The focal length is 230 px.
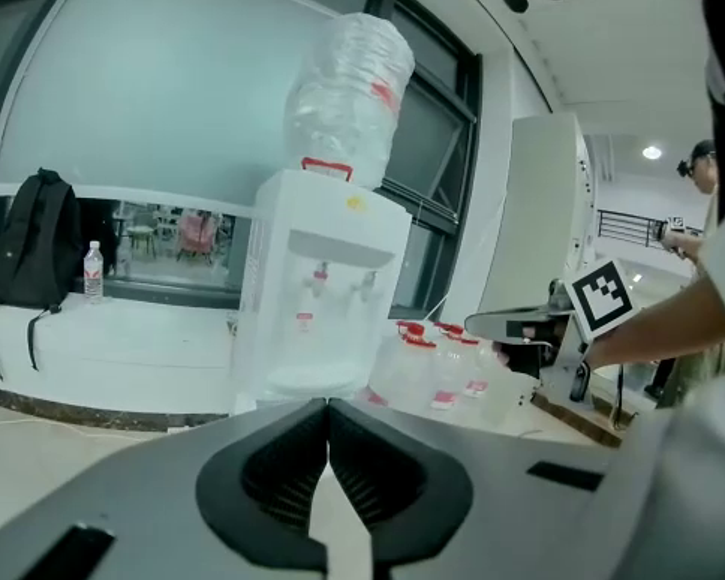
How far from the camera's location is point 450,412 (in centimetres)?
101.7

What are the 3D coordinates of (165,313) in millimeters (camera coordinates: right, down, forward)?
(-701, 93, 628)

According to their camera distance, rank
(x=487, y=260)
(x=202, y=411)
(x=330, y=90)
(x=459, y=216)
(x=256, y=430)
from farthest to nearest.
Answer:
(x=459, y=216) → (x=487, y=260) → (x=202, y=411) → (x=330, y=90) → (x=256, y=430)

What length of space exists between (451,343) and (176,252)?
127.2 cm

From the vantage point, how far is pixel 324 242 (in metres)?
0.399

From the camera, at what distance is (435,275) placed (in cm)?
162.5

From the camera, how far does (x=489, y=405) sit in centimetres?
121.2

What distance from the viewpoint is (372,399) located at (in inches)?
32.05

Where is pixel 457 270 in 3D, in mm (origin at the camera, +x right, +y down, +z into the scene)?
(639, -127, 1500)

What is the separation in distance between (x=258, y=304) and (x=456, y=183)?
1.597 meters

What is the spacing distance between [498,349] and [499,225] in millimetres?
1286

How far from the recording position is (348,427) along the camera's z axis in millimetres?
85

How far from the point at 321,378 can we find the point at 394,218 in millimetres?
380

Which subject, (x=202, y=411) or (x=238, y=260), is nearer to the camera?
(x=202, y=411)

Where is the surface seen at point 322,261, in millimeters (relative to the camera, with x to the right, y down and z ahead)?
(-77, -56, 437)

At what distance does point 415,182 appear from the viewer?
4.561 ft

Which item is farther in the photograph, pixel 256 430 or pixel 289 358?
pixel 289 358

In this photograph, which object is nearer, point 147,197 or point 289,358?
point 289,358

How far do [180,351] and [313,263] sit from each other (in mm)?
513

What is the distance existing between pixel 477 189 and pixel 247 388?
1.663 m

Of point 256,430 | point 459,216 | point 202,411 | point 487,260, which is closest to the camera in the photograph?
point 256,430

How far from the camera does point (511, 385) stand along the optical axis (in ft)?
3.744

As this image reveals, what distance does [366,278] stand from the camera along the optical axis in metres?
0.508
